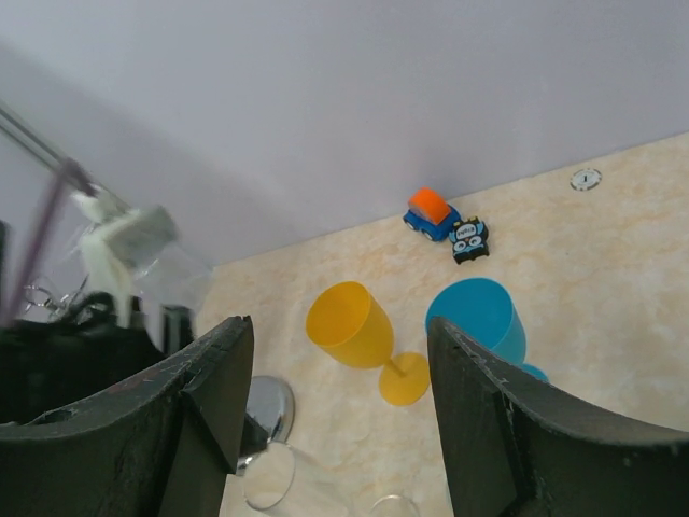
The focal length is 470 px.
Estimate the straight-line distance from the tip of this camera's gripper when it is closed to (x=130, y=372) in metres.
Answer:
0.17

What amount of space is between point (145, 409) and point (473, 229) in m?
0.65

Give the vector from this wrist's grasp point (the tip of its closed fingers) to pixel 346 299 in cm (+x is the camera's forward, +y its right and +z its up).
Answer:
(39.1, 0.4, -2.6)

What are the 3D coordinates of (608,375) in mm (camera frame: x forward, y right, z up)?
(476, 274, -121)

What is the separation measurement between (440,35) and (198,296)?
28.13 inches

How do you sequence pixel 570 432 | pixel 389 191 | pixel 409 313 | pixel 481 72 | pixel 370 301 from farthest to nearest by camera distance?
pixel 389 191 → pixel 409 313 → pixel 481 72 → pixel 370 301 → pixel 570 432

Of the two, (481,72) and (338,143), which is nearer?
(481,72)

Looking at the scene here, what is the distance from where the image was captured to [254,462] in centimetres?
37.7

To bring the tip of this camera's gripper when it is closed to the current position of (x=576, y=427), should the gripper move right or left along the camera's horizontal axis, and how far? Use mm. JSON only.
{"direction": "right", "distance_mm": 35}

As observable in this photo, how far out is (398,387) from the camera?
0.60m

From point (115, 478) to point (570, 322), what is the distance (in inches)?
21.89

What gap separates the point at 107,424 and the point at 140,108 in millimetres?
790

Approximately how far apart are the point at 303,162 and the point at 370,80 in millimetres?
191

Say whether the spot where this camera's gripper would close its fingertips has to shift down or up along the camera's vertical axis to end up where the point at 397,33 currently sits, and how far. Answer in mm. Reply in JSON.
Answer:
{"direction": "up", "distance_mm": 305}

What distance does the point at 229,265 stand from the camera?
3.357ft

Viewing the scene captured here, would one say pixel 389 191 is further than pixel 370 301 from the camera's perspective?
Yes

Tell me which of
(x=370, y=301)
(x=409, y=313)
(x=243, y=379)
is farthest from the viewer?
(x=409, y=313)

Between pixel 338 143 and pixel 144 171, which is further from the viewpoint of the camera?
pixel 144 171

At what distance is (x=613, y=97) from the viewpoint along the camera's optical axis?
1.948 ft

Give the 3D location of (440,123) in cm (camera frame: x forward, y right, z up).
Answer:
(67.3, 14.0, 19.6)

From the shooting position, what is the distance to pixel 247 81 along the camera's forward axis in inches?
26.69

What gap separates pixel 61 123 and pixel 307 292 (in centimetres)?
51.4

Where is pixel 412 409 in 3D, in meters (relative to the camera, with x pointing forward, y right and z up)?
(0.573, 0.085, -0.187)

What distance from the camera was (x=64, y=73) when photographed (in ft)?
2.36

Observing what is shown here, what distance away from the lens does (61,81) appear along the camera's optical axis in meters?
0.73

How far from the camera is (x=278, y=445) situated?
0.38m

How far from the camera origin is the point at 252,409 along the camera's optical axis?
692mm
